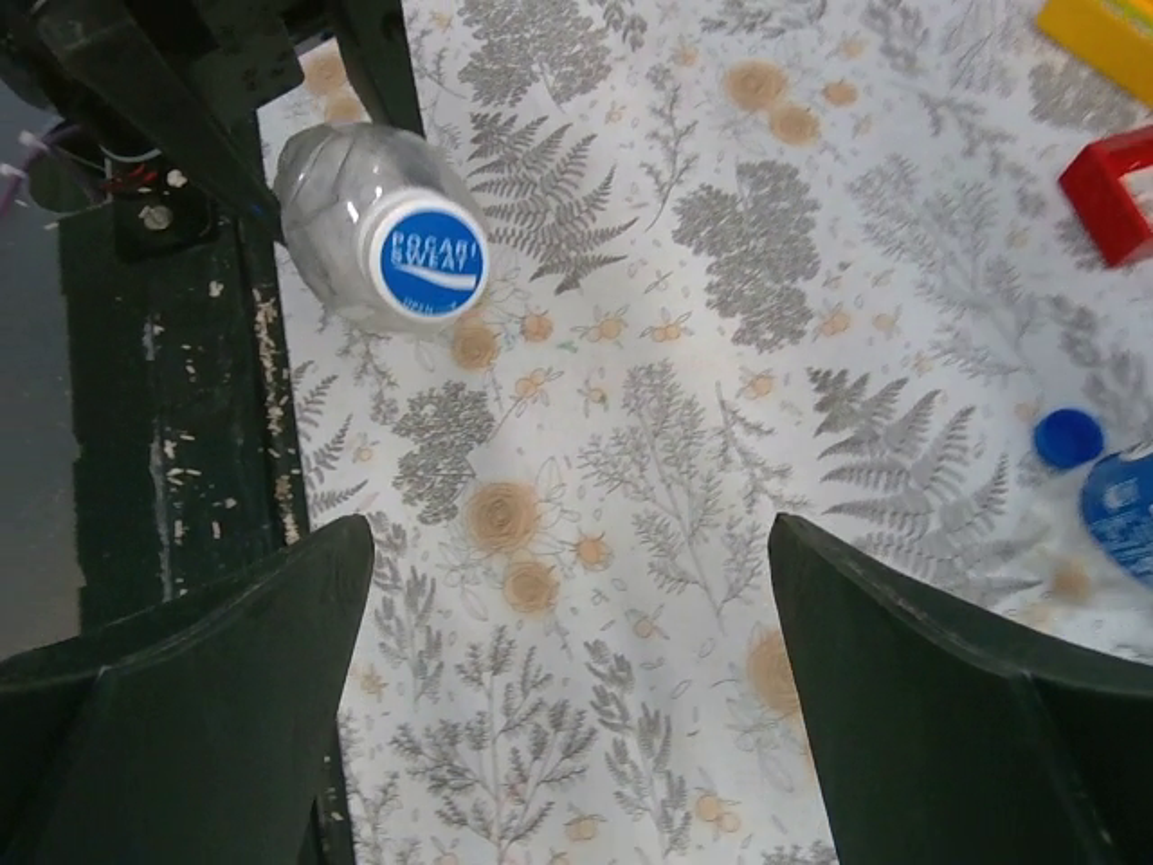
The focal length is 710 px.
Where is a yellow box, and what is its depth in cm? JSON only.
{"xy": [1107, 35], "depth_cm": 42.1}
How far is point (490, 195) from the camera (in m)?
0.460
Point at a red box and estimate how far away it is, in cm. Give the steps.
Location: (1103, 202)
Endpoints: (1106, 139), (1106, 264)
Size in the image = 264 − 139 = 125 px
True size ≈ 6.8 cm
Distance from the camera = focal length × true size ÷ size in the image = 710 × 6.8 ÷ 125 = 38.6 cm
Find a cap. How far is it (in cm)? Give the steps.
Location: (1067, 437)
Endpoints: (1058, 409), (1077, 464)
Size in the image = √((1077 − 1058)² + (464 − 409)²) = 58 px
True size ≈ 3.0 cm
Distance from the camera = focal length × true size ÷ size in the image = 710 × 3.0 ÷ 58 = 36.7 cm
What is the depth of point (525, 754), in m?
0.354
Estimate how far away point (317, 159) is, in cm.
20.4
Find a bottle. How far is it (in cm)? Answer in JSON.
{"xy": [382, 224], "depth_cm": 16.0}
